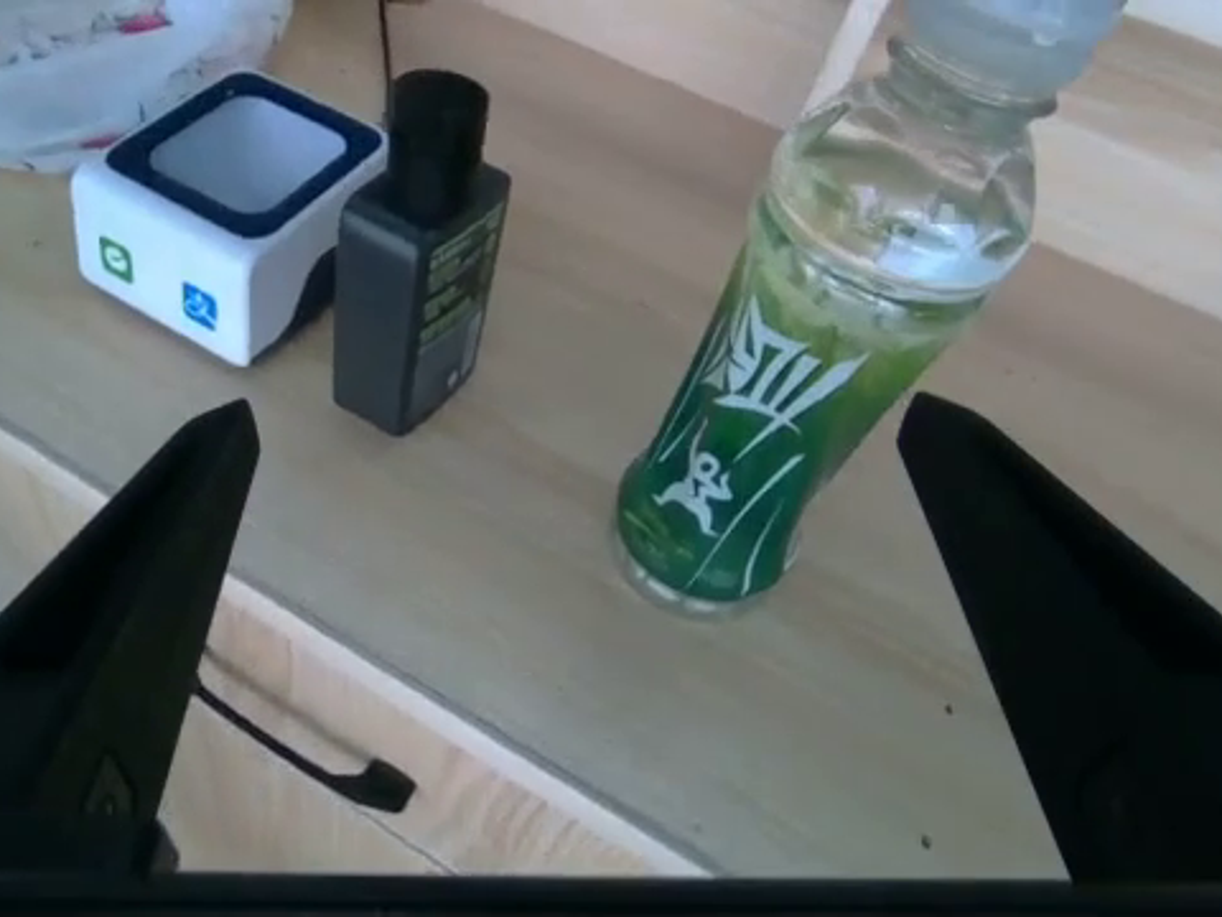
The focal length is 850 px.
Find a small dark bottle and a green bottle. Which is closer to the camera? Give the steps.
Small dark bottle: at (421, 220), depth ~ 28.6 cm
Green bottle: at (897, 202), depth ~ 19.8 cm
Compare the depths: 19.8 < 28.6
Closer to the camera: green bottle
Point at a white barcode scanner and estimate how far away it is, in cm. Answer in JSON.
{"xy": [212, 194], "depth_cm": 34.9}
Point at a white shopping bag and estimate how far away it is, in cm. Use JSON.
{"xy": [8, 85], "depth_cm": 41.6}
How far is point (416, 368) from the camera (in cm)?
32.5
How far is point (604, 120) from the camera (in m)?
0.568
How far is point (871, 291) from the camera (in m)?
0.206
